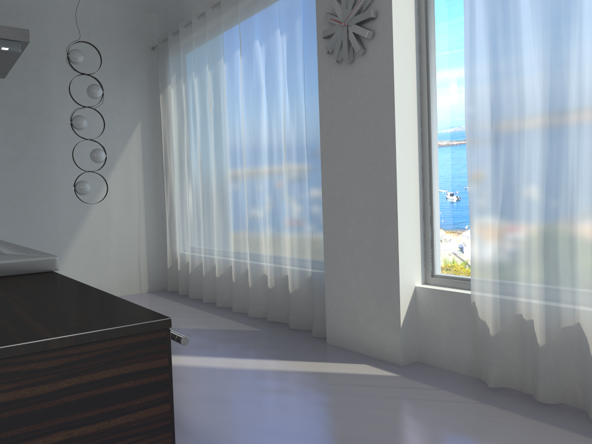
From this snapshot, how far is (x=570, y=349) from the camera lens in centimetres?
256

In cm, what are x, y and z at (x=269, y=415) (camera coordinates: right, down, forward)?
(-13, 98, 264)

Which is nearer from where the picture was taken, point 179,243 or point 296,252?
point 296,252

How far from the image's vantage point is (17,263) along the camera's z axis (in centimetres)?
186

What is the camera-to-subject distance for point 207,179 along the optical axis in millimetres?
5530

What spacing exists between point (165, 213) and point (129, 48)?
81.7 inches

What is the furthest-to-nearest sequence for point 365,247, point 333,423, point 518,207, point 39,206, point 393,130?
point 39,206
point 365,247
point 393,130
point 518,207
point 333,423

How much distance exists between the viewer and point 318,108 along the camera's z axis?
398 cm

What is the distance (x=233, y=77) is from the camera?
500 centimetres

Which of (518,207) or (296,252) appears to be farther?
(296,252)

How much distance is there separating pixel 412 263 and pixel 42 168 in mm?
4426

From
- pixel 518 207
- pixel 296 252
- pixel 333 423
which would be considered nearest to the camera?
pixel 333 423

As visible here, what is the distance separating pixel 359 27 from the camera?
3406 millimetres

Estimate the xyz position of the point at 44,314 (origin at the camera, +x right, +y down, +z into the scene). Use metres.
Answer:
(-0.56, 0.20, 1.14)

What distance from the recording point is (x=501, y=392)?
282 cm

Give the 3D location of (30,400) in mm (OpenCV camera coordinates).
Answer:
(-467, 313, 908)

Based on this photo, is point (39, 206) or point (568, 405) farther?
point (39, 206)

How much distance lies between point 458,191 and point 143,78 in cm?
465

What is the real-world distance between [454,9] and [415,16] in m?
0.26

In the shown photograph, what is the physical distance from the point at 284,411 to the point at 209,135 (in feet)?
11.5

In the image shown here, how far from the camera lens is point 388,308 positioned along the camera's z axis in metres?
3.40

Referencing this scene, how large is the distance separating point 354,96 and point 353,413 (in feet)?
6.74

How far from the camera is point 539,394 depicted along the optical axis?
2635mm
